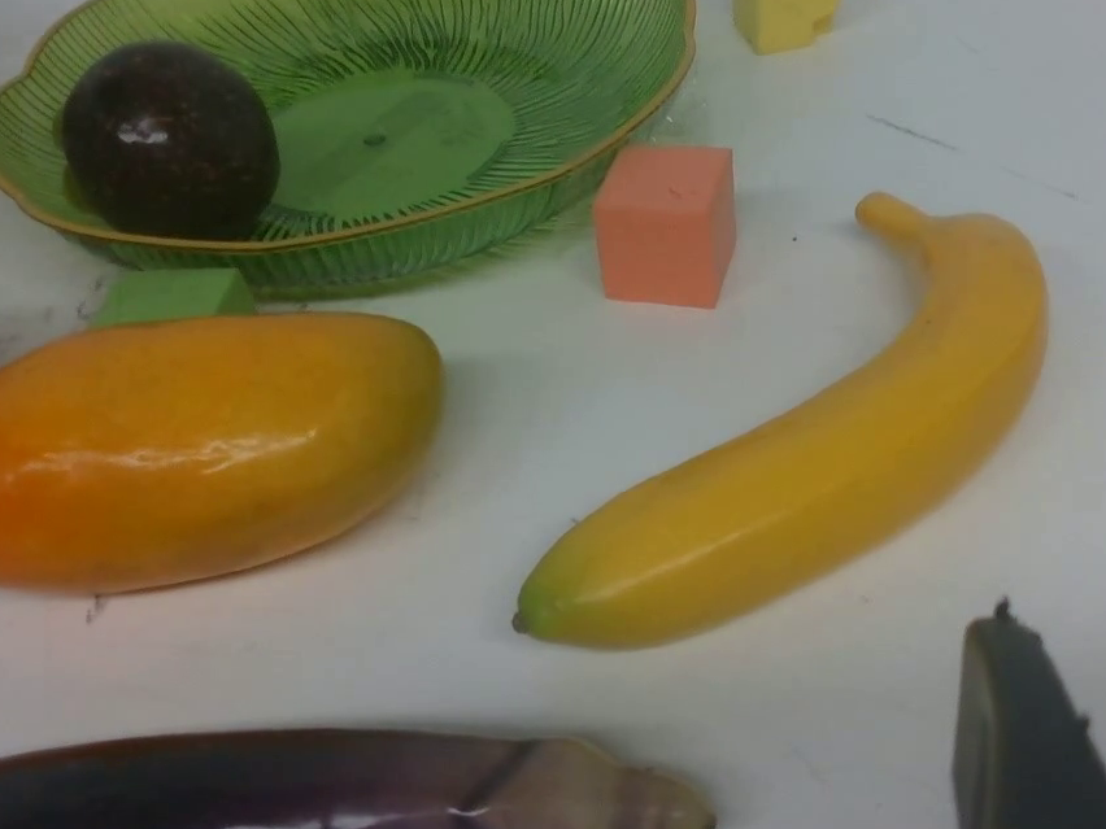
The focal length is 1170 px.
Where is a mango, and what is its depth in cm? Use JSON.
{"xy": [175, 448], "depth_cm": 25.8}
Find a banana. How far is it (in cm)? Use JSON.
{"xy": [787, 500], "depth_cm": 25.8}
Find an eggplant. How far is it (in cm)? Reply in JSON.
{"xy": [257, 795], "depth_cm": 21.0}
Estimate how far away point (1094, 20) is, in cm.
47.2
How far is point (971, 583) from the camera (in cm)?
27.2
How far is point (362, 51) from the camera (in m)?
0.486
